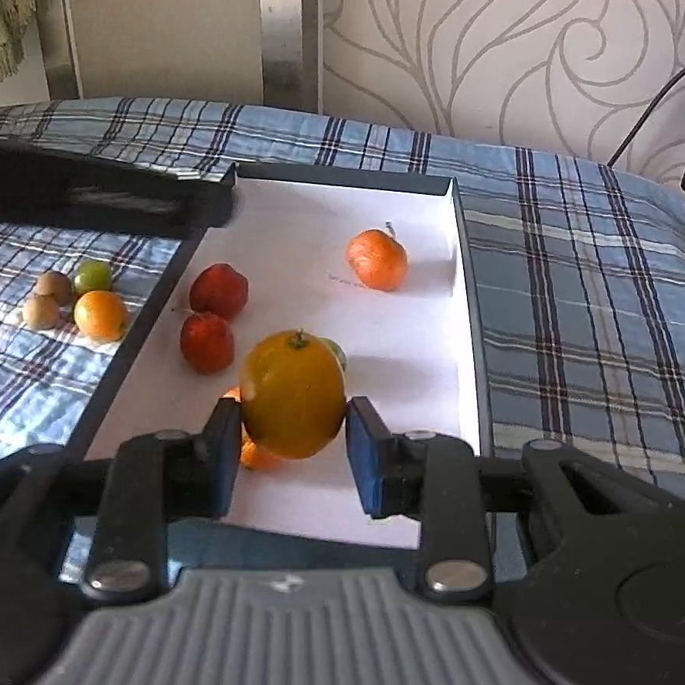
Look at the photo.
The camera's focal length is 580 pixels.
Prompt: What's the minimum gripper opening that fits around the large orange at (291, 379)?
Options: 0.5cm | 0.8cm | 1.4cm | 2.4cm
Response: 2.4cm

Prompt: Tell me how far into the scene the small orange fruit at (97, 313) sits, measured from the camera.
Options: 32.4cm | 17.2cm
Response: 32.4cm

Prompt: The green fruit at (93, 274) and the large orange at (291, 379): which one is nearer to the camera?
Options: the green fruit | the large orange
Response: the large orange

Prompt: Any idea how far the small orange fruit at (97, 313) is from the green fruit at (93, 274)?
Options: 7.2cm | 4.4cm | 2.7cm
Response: 4.4cm

